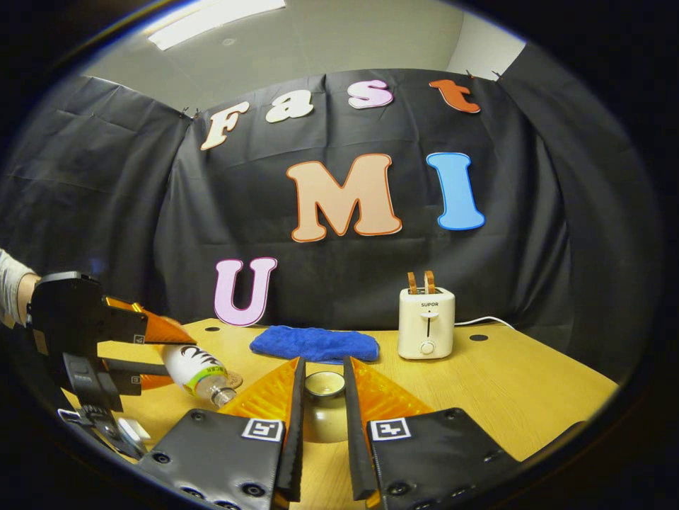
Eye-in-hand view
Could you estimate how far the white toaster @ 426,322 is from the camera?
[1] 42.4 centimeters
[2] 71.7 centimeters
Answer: [1]
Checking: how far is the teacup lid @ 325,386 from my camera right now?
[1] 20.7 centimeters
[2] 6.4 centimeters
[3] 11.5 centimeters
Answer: [3]
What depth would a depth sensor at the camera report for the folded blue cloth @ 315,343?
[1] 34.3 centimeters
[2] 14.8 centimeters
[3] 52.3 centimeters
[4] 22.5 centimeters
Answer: [3]
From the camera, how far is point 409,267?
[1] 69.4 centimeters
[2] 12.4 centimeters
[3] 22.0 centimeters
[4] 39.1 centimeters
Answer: [1]
